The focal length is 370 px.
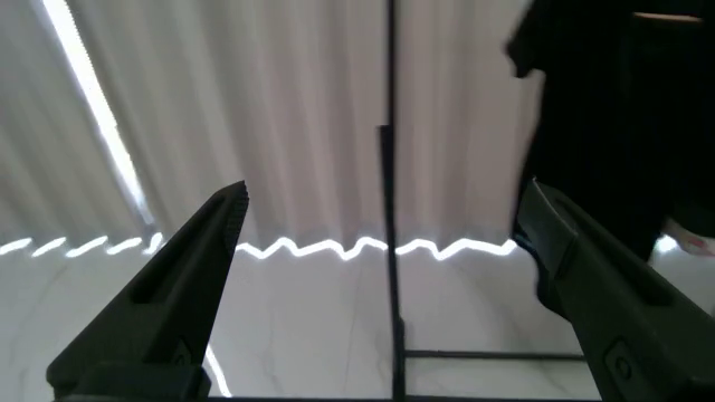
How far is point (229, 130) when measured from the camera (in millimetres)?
1346

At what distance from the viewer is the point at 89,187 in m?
1.51

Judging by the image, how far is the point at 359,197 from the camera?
1474 mm

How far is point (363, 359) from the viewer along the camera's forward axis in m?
1.11

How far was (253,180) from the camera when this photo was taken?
1.45m

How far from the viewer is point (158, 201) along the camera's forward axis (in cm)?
154.3

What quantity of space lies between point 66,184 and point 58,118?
1.012ft

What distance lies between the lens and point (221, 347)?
1176mm

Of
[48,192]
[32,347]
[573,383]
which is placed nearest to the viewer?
[573,383]

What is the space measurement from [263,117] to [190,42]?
32.9 cm

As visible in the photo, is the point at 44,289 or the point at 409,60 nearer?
the point at 409,60

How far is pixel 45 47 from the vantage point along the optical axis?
1.21 metres

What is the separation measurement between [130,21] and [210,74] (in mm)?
283

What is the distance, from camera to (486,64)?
3.768 ft

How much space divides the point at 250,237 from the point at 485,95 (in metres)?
1.08

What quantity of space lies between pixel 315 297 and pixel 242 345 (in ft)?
0.95

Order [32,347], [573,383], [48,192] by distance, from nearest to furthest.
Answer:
1. [573,383]
2. [32,347]
3. [48,192]

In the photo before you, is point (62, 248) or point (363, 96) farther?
point (62, 248)

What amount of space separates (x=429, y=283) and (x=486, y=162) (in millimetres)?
492

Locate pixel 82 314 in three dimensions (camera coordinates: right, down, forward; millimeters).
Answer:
(-1017, 413, 1341)

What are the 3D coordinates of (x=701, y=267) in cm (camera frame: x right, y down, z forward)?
(123.6, 22.7, 128.8)

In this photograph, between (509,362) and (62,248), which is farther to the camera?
(62,248)

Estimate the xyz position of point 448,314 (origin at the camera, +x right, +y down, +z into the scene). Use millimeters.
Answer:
(314, 372, 1219)
